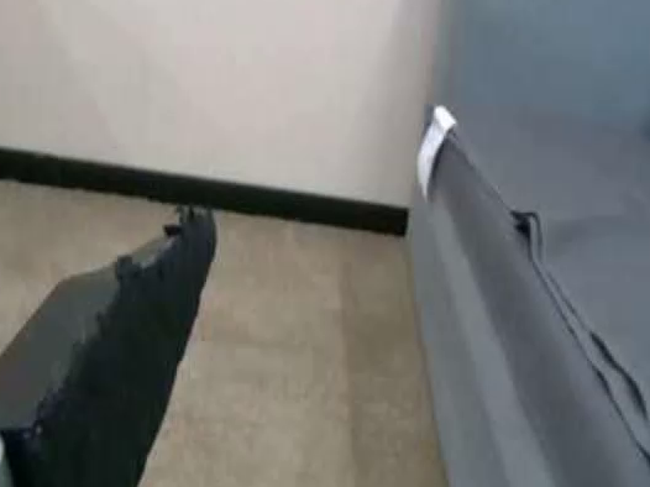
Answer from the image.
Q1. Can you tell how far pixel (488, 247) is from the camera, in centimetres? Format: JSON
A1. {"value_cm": 61.3}

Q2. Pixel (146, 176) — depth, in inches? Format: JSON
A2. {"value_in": 47.9}

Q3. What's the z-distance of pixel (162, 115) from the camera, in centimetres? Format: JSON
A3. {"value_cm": 118.5}

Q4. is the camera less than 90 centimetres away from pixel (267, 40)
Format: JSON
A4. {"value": false}

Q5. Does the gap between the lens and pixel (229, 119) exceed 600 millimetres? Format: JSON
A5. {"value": true}

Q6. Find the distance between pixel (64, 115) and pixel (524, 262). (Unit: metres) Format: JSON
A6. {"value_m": 0.943}

